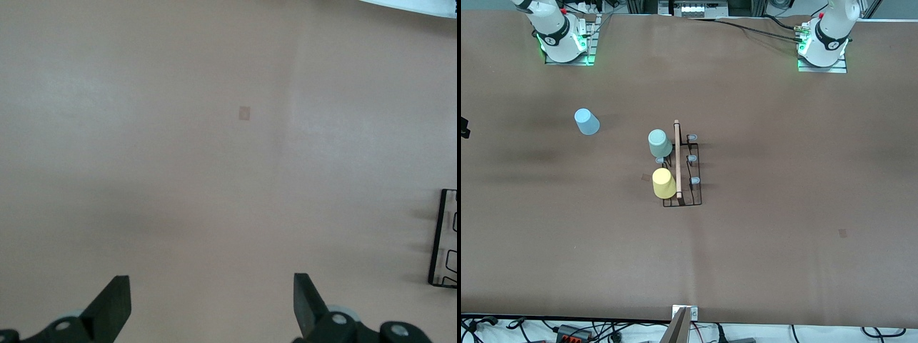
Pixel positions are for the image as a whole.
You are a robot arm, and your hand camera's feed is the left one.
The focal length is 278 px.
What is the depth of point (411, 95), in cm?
60.8
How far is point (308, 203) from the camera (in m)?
0.625
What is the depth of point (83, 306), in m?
0.640
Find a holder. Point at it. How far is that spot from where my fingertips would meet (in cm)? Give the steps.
Where the fingertips would meet: at (213, 279), depth ~ 16.4 cm
Holder: at (443, 240), depth ~ 63.1 cm
Ahead = object depth - fingertip depth = 63.1 - 16.4 = 46.7 cm
Right of the fingertips ~ 50.1 cm
Down from the fingertips ~ 8.9 cm
Distance = sqrt(ahead**2 + right**2 + down**2) = sqrt(46.7**2 + 50.1**2 + 8.9**2) = 69.1 cm
